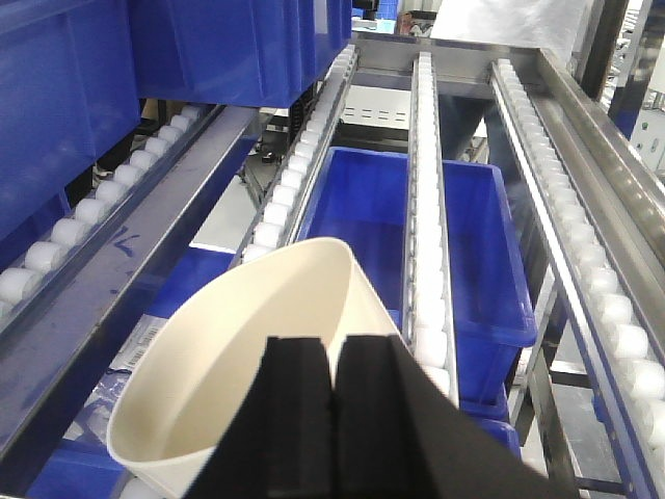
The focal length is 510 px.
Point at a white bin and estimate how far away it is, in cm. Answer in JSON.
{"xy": [249, 343], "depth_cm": 32.3}
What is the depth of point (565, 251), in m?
0.48
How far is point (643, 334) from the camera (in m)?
0.37
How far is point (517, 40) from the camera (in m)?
1.21
